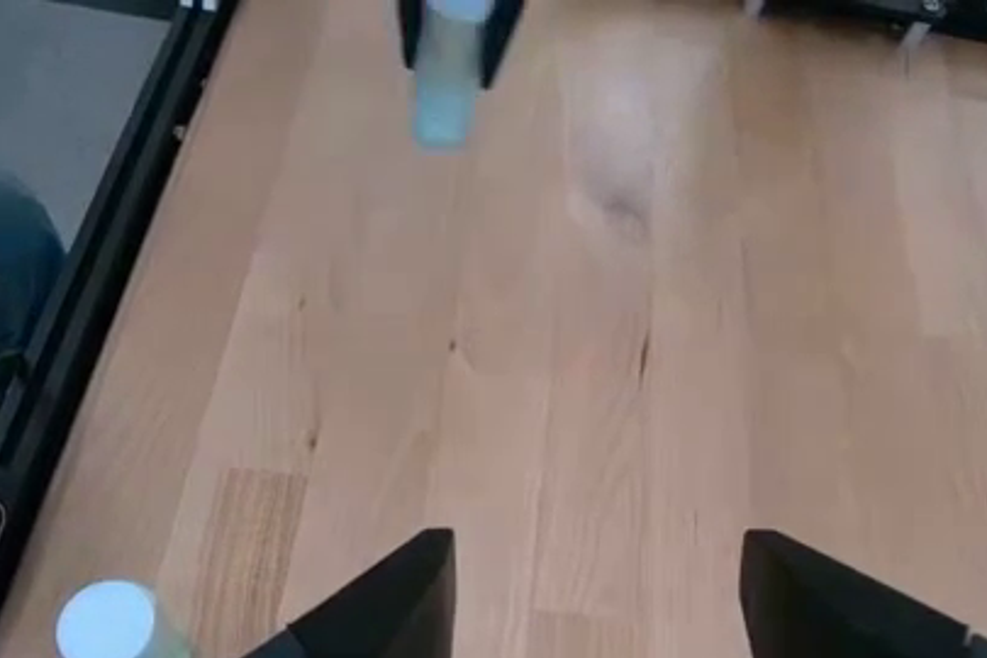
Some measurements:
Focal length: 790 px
[request] If the image were flipped horizontally, which would be further left, the white cap seen at column 110, row 612 or the white bottle seen at column 435, row 57? Return JSON.
[reply] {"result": "the white bottle"}
[request] To keep the white bottle seen at column 435, row 57 from colliding with the white cap seen at column 110, row 612, which sideways direction in the image should it not be moved, left or right? Return JSON.
[reply] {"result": "left"}
